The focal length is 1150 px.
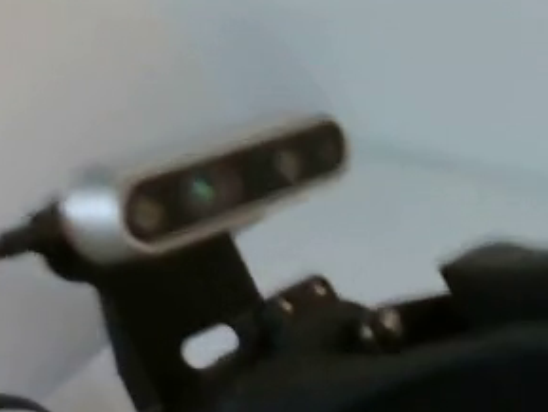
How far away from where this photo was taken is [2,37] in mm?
1159

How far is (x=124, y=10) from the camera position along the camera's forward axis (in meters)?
1.219

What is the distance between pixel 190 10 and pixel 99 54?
131 millimetres

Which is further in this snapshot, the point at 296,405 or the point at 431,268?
the point at 431,268

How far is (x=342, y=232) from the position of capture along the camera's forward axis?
1104mm

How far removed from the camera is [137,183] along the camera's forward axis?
284mm

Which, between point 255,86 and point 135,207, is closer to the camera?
point 135,207

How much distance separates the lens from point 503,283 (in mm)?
260

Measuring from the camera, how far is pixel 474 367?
0.695 feet

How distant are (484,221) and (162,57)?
1.487 ft

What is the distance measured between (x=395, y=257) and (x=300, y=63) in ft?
0.848

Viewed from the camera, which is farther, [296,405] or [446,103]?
[446,103]

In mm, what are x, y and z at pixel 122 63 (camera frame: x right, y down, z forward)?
(-161, -151, 1232)

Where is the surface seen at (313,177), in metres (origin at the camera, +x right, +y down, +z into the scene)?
(0.011, -0.008, 0.325)

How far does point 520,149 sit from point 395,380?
29.46 inches

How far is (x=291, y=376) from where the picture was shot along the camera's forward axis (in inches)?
9.47

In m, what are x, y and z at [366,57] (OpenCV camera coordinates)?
(0.084, -0.134, 1.033)

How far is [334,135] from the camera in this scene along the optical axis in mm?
334

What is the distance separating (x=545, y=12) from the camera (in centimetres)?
78.0

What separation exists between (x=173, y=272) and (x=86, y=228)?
28mm

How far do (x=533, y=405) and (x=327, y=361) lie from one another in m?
0.050
